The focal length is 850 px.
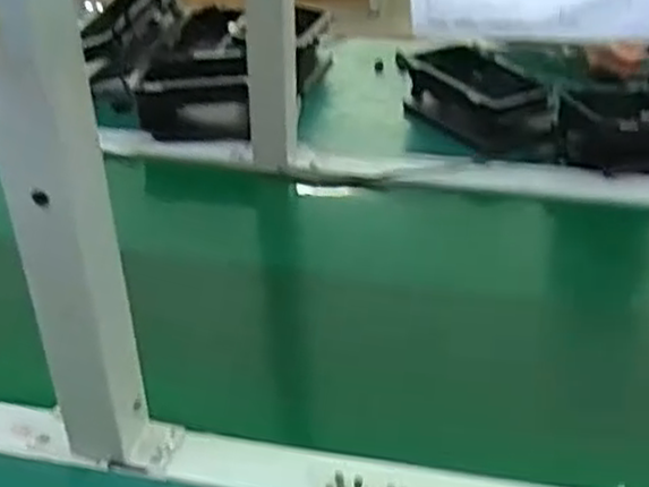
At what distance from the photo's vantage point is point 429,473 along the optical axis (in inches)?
21.80

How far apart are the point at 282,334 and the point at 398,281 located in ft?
0.482

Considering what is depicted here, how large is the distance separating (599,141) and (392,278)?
0.868ft

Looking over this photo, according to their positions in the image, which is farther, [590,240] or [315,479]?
[590,240]

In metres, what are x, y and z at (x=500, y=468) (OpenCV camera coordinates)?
(0.188, 0.241, 0.906)

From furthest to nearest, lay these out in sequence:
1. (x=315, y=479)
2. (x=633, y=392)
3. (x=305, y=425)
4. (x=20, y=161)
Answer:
(x=305, y=425) → (x=633, y=392) → (x=315, y=479) → (x=20, y=161)

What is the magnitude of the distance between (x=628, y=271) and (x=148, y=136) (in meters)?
0.539

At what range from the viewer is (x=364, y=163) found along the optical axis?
3.049 feet

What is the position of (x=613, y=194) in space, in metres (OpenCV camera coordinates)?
(0.298, -0.051, 0.868)

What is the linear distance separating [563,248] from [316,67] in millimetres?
460

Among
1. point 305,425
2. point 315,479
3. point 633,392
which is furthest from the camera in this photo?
point 305,425

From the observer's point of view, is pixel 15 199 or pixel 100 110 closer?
pixel 15 199

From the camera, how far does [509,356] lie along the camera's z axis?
2.998ft

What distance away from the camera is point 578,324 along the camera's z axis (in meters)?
0.887

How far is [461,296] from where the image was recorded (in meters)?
0.928

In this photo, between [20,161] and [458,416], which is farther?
[458,416]

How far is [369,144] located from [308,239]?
0.150 meters

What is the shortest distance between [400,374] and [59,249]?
548 mm

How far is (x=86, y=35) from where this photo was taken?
1.107 m

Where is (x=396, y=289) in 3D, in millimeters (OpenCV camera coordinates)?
(81, 51, 944)

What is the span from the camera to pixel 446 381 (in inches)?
36.78

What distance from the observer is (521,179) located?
0.887 m

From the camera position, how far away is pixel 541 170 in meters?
0.889
